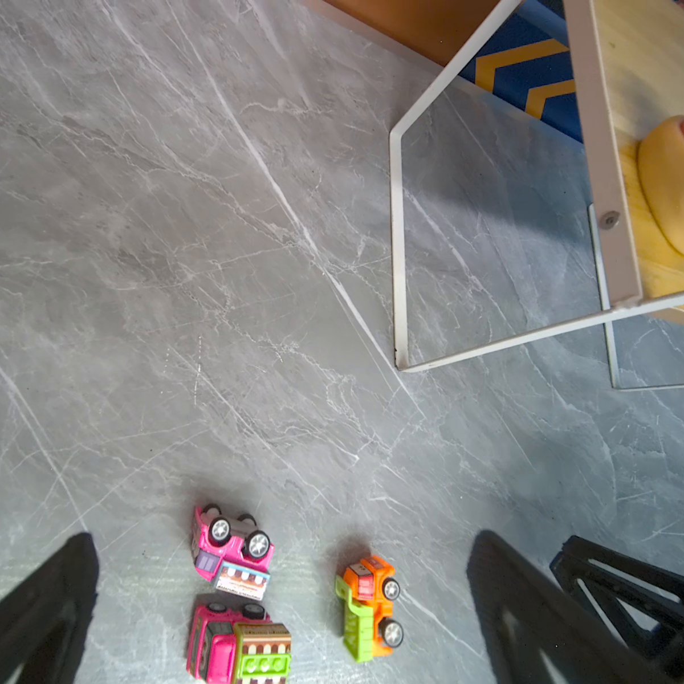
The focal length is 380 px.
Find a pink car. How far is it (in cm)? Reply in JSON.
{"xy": [229, 545], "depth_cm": 20.5}
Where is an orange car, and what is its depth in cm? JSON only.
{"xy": [366, 587], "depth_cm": 23.7}
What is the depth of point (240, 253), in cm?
27.0
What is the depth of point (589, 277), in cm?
43.0
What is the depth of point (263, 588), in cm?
21.0
